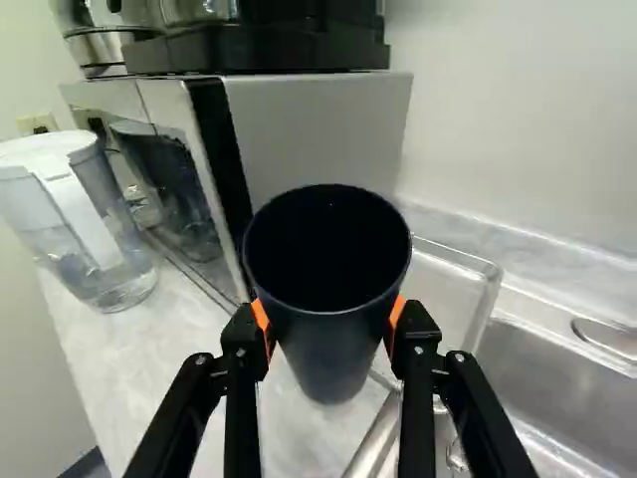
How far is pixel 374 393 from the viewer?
0.966ft

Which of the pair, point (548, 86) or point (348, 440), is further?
point (548, 86)

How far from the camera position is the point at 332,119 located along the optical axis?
27.4 centimetres

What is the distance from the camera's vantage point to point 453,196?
49.4 cm

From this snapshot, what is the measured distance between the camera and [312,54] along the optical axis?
25.3 cm

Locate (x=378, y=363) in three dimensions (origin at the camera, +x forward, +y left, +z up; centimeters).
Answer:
(31.6, -6.8, -15.3)

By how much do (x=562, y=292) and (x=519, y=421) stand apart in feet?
0.811

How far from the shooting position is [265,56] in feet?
0.701

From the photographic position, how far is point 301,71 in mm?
251

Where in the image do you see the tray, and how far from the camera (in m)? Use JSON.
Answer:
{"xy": [440, 284], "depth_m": 0.447}

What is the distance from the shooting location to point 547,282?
0.430m

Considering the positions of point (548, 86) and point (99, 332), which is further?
point (99, 332)

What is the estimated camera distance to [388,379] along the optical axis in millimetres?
299

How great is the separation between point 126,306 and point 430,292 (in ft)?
1.743

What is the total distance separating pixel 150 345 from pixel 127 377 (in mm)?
49

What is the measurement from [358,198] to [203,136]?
12.6cm

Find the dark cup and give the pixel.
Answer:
[328,344]

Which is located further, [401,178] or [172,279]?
[401,178]

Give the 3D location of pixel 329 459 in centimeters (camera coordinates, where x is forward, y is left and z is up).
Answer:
(24.4, -0.2, -21.9)

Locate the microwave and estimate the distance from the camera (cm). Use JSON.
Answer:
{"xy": [309, 129], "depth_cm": 25.0}
